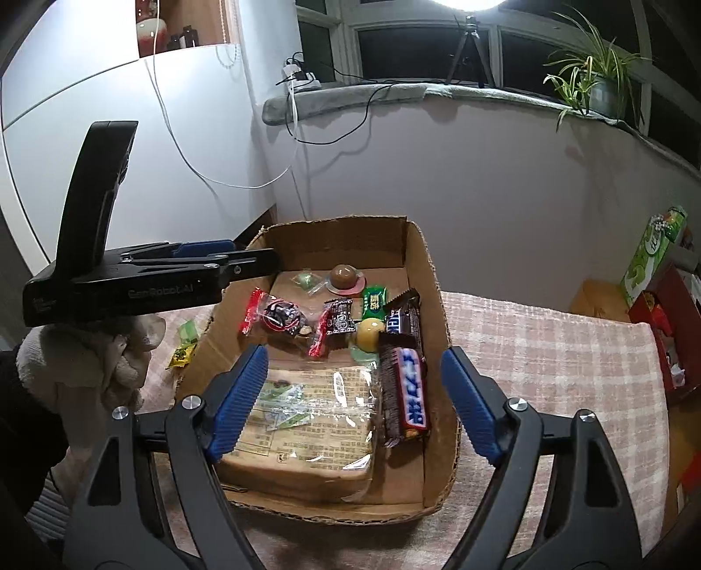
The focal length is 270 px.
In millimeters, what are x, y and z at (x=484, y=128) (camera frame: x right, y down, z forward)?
(283, -318, 466)

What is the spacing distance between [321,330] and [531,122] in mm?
581

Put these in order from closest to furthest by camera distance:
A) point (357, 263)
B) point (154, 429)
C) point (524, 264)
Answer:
point (154, 429) → point (357, 263) → point (524, 264)

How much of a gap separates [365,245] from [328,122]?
0.46m

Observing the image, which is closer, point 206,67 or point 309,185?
point 206,67

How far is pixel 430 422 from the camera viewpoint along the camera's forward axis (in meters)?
0.15

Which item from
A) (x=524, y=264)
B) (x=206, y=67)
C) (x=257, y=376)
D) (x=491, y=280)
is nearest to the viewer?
(x=257, y=376)

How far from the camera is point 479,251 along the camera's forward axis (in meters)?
0.66

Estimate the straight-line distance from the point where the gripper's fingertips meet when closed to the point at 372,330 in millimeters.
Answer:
98

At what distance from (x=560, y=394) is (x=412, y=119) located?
1.881 ft

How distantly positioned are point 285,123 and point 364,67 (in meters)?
0.84

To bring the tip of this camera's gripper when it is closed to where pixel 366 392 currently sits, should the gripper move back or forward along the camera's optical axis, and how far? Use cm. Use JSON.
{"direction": "forward", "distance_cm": 3.5}

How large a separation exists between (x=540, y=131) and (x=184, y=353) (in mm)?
722

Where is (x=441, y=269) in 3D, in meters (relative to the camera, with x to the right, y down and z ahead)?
(0.255, -0.022, 0.742)

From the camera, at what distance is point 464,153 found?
520 millimetres

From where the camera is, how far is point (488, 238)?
2.051ft

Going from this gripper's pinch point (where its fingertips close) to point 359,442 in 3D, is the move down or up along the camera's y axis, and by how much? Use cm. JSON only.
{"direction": "down", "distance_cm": 6.2}

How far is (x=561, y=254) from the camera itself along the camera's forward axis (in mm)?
561

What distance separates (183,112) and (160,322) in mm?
528

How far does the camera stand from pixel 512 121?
429 mm

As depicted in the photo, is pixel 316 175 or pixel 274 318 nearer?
pixel 274 318

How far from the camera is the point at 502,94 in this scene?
0.40m

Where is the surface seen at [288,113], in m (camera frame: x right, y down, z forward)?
(-0.164, -0.418, 0.587)

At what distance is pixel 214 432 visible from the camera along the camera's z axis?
0.207 feet

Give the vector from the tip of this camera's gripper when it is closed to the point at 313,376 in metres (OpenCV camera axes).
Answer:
(-0.028, 0.032, 0.048)

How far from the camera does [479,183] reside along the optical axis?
1.803 feet

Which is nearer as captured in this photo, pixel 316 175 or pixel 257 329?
pixel 257 329
